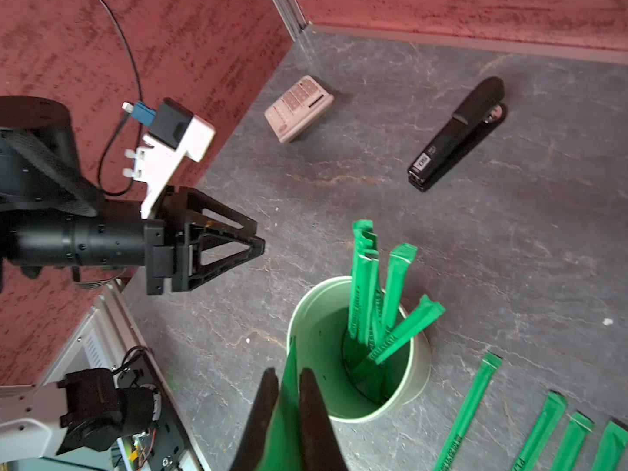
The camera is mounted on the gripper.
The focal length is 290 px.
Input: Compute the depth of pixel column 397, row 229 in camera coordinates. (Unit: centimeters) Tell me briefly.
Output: Measured from the camera, pixel column 397, row 229 is 42.1 cm away.
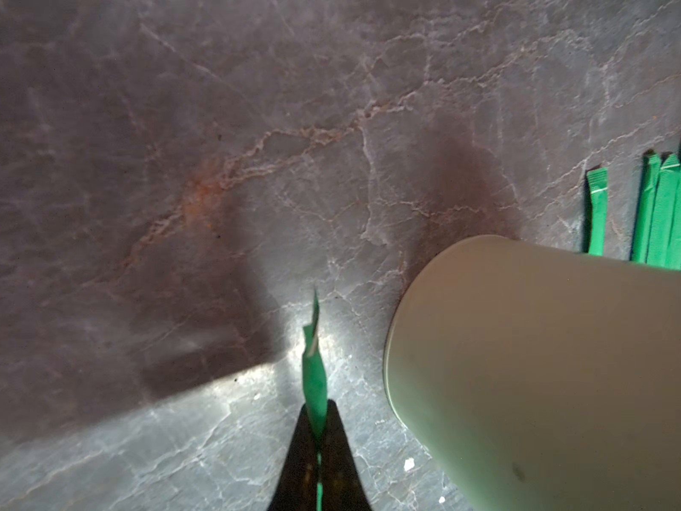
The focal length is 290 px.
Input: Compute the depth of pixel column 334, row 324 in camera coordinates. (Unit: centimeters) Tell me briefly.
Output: Measured from the camera, pixel column 334, row 324 is 12.1 cm away.
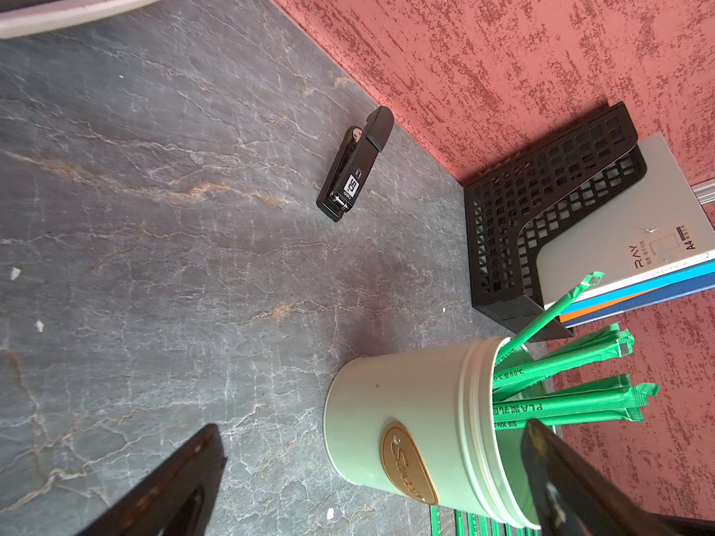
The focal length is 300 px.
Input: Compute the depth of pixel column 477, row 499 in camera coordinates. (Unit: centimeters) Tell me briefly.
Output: Measured from the camera, pixel column 477, row 499 is 17.4 cm away.
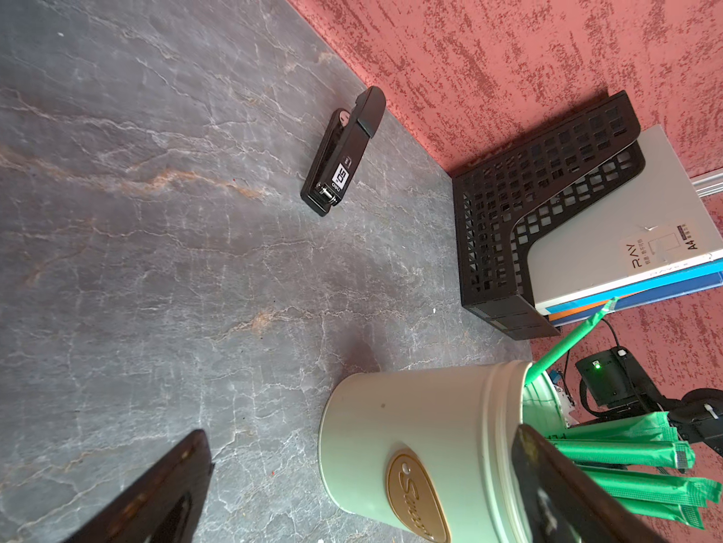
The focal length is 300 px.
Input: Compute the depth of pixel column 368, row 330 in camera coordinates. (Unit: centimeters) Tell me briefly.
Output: Measured from the camera, pixel column 368, row 330 is 32.3 cm away.
